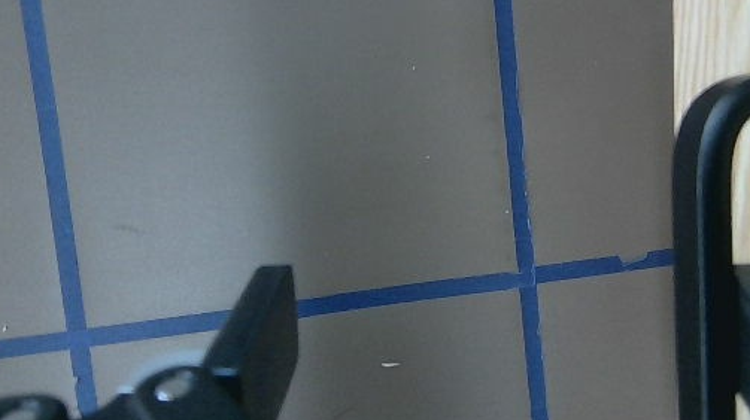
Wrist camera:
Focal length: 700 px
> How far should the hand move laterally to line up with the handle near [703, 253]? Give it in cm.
right: 3.7 centimeters
